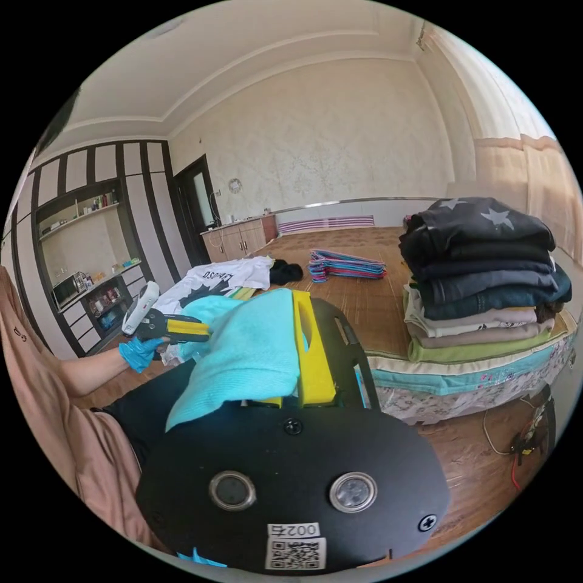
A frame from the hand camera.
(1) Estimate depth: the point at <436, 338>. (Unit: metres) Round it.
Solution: 0.32
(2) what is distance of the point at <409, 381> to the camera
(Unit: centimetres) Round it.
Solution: 34
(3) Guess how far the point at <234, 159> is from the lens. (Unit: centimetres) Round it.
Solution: 234
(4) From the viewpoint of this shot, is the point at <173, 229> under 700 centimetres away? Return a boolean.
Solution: true
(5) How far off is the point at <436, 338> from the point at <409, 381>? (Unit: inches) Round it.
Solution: 5
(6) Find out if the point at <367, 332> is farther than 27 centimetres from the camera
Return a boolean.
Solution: true
